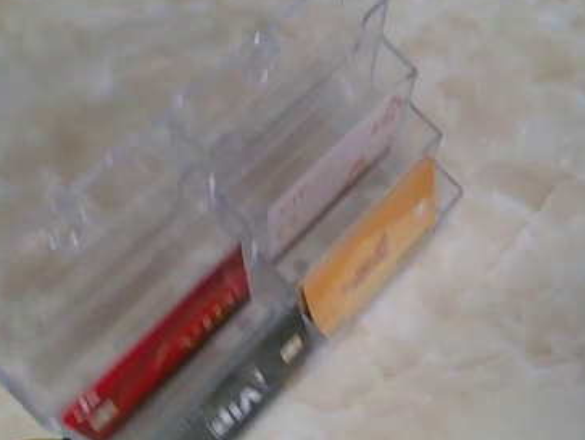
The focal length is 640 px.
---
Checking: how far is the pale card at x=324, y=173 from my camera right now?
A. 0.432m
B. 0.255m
B
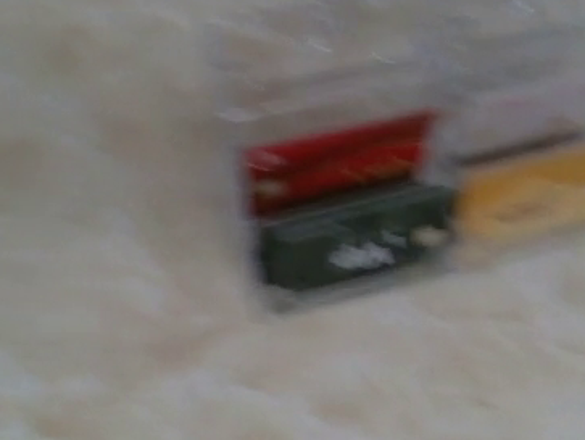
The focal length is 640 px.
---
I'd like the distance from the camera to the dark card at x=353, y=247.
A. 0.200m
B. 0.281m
B
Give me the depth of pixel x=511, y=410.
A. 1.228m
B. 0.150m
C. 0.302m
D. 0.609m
C
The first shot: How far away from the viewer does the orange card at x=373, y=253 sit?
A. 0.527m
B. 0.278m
B
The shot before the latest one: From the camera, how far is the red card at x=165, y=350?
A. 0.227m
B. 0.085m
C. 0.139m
A
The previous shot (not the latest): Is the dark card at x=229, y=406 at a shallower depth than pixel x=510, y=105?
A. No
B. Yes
B
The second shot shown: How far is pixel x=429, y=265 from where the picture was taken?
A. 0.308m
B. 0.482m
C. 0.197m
A
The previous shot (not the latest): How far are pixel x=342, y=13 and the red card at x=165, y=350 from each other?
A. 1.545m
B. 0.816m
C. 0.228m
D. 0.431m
C
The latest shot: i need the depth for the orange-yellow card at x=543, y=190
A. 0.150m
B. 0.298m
B
